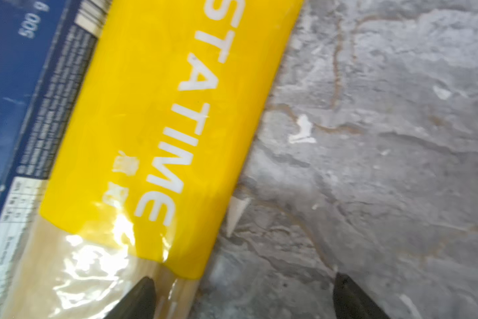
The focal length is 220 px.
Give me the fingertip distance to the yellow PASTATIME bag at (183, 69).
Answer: 8.9 cm.
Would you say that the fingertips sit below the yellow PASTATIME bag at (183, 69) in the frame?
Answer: Yes.
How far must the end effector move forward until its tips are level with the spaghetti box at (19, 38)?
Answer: 4.4 cm.
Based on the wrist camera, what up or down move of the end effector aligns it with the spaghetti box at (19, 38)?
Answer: Up: 8.9 cm.
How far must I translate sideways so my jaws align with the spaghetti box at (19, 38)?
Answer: Left: 9.1 cm.
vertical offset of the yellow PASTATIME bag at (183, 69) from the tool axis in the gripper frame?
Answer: Up: 7.8 cm.
